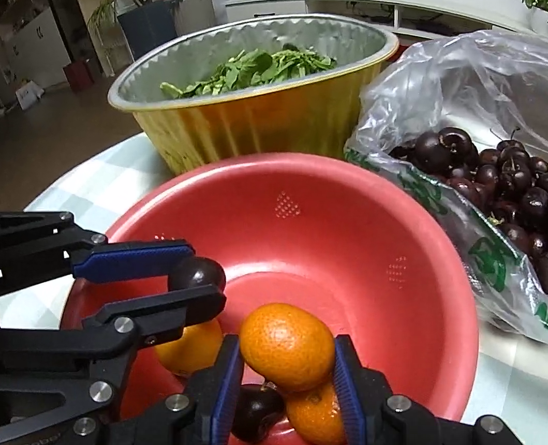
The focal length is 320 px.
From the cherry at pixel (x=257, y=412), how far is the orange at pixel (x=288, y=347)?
5.2 centimeters
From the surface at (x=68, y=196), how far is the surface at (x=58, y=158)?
157.3 centimeters
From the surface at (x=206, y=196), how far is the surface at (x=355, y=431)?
15.4 centimeters
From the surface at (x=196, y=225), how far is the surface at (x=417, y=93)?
17.0 centimeters
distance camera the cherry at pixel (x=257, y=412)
12.3 centimeters
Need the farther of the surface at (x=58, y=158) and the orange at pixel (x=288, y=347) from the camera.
the surface at (x=58, y=158)
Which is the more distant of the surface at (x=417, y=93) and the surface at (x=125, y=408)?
the surface at (x=417, y=93)
